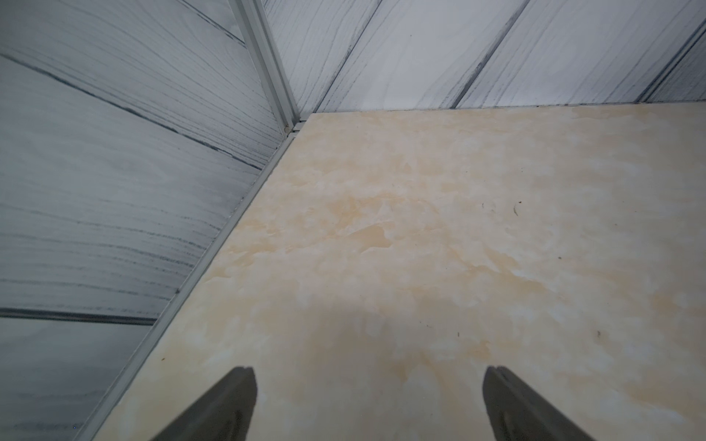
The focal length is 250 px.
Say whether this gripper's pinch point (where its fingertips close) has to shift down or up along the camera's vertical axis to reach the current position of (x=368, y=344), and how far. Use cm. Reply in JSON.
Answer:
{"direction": "down", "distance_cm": 2.1}

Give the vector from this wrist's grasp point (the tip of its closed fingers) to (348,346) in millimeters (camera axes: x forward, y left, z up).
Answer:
(75, 9, -22)

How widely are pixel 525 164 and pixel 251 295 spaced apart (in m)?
0.289

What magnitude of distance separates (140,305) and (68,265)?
61 mm

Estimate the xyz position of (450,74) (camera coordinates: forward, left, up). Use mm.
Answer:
(322, -116, 195)

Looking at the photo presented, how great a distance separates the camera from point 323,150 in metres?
0.322

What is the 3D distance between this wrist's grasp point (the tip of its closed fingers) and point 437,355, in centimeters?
8.5

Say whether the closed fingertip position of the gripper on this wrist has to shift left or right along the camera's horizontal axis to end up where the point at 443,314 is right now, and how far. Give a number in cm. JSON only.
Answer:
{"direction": "right", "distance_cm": 5.8}

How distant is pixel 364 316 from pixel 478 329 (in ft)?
0.254

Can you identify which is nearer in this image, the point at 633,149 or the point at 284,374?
the point at 284,374

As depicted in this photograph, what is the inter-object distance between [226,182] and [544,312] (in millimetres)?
363

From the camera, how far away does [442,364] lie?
0.156m

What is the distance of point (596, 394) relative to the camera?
0.136m

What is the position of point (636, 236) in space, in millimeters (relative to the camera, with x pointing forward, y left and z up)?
(190, -213, -2)

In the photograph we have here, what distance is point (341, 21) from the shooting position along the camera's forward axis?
30.5 cm

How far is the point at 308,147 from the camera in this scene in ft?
1.082

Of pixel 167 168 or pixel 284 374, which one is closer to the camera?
pixel 284 374

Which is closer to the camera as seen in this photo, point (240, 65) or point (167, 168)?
point (167, 168)

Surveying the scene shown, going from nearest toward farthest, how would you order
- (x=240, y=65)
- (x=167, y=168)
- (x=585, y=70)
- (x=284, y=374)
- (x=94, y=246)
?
(x=284, y=374)
(x=94, y=246)
(x=167, y=168)
(x=585, y=70)
(x=240, y=65)

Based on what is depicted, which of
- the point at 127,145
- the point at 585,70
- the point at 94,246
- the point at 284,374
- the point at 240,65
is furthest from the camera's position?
the point at 240,65

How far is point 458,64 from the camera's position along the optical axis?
1.031 feet

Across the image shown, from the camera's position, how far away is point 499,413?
0.265 ft

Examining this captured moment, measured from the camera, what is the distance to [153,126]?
253 mm

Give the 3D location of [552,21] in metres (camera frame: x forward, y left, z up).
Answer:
(0.270, -0.209, 0.218)

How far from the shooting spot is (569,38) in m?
0.277

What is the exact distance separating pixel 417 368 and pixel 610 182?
0.785 feet

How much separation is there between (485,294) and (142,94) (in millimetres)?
356
